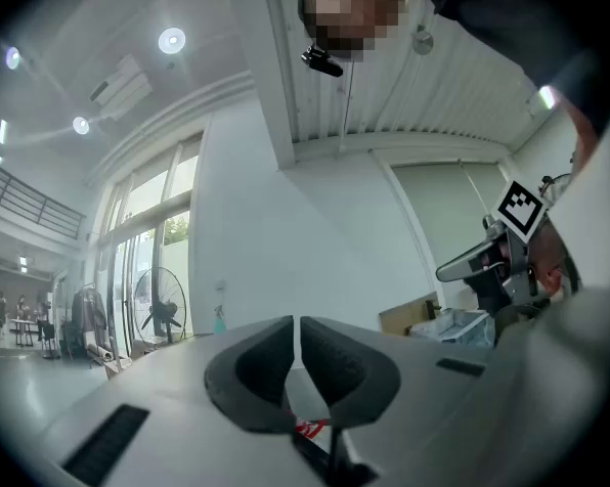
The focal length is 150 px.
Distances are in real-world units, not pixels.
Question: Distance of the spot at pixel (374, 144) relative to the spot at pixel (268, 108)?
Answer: About 133 cm

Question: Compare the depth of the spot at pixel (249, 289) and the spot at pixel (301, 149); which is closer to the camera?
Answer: The spot at pixel (249, 289)

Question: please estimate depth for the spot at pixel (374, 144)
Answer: About 163 cm

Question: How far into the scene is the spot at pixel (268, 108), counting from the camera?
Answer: About 97 cm

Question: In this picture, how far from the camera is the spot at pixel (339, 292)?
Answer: About 128 cm

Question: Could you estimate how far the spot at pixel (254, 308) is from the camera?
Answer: About 127 cm

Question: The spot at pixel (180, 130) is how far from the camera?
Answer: About 229 cm

